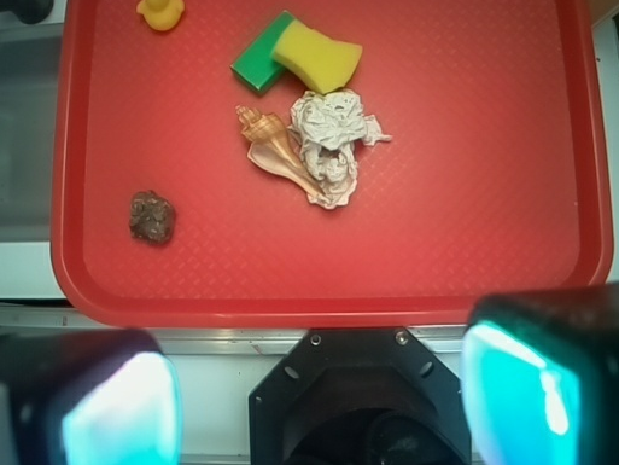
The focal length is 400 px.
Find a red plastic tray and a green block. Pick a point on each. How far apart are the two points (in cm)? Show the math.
Red plastic tray: pixel (465, 244), depth ≈ 28.9 cm
Green block: pixel (257, 54), depth ≈ 29.1 cm
Offset across the image ≈ 20.6 cm
Depth offset = 29.1 − 28.9 = 0.2 cm
Straight-line distance = √(offset across the image² + depth offset²) = √(20.6² + 0.2²) = 20.6 cm
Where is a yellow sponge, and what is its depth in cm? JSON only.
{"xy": [316, 54], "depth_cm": 27.3}
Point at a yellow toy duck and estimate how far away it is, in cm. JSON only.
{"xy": [158, 5], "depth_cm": 28.9}
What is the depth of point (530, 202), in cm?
29.2
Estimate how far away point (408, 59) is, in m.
0.30
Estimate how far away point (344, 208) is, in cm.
29.1
